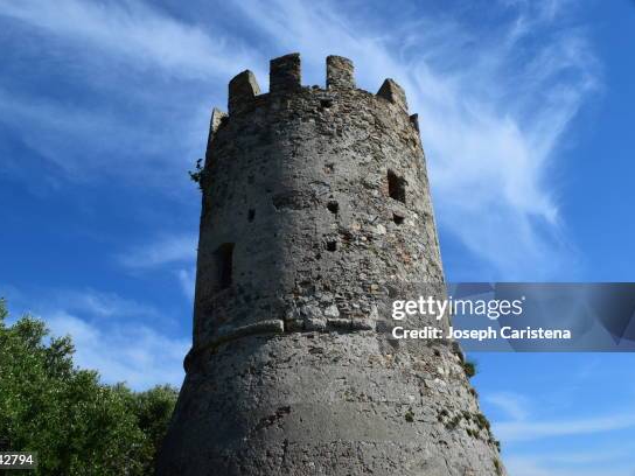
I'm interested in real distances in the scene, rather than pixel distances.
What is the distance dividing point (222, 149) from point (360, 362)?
462 cm

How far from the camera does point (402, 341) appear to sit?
26.9 feet

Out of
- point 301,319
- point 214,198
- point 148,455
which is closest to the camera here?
point 301,319

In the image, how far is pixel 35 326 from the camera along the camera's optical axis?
2010cm

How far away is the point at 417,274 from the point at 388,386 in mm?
2022

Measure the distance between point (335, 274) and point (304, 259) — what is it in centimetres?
50

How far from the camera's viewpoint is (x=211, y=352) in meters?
8.55

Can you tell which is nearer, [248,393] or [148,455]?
[248,393]

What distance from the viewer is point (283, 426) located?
714cm

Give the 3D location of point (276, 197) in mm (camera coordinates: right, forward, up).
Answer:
(-635, 8949, 618)

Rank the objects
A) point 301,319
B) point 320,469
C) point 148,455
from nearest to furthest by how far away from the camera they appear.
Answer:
point 320,469 → point 301,319 → point 148,455

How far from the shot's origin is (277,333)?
314 inches

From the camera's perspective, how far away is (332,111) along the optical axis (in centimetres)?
974

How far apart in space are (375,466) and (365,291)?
94.5 inches

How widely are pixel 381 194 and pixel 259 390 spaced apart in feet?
11.9

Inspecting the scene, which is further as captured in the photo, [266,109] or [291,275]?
[266,109]

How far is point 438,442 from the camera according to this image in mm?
7435

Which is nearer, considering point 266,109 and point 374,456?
point 374,456

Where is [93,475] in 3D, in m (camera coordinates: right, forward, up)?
(-4.69, 12.22, -4.98)

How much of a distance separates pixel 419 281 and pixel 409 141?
9.38 feet

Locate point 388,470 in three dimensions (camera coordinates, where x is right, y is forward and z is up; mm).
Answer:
(828, 6849, -2729)

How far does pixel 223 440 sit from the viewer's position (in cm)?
738

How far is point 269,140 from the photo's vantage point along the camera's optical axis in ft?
31.4
